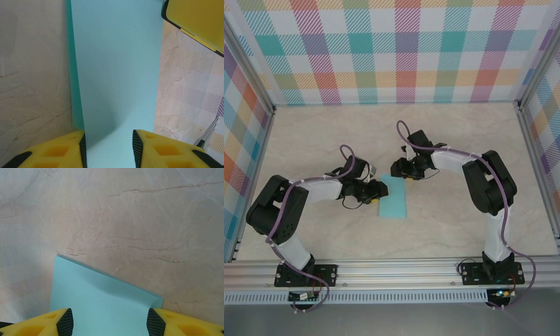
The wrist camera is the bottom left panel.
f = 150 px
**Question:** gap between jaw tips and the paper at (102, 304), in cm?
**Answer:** approx. 2.2 cm

